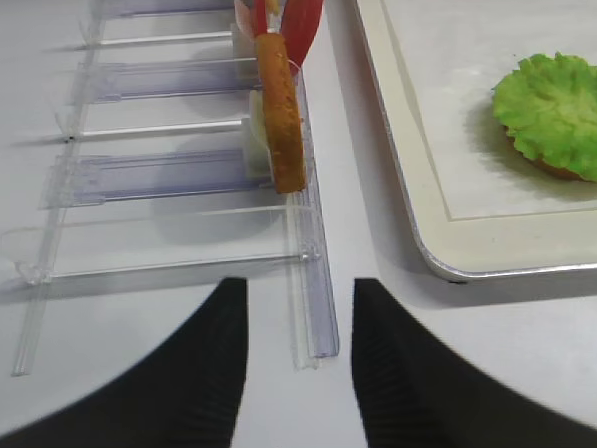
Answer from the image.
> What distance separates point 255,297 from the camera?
I'd estimate 30.1 centimeters.
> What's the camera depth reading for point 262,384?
I'd estimate 27.4 centimeters.
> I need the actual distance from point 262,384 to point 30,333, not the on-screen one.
About 13.9 centimeters, straight-line.
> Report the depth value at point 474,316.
Somewhere near 29.3 centimeters.
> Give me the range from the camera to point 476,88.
Depth: 38.7 centimeters.
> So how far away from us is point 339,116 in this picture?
That's 37.8 centimeters.
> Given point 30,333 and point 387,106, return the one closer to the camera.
Point 30,333 is closest.
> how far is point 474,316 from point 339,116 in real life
The distance is about 17.8 centimeters.
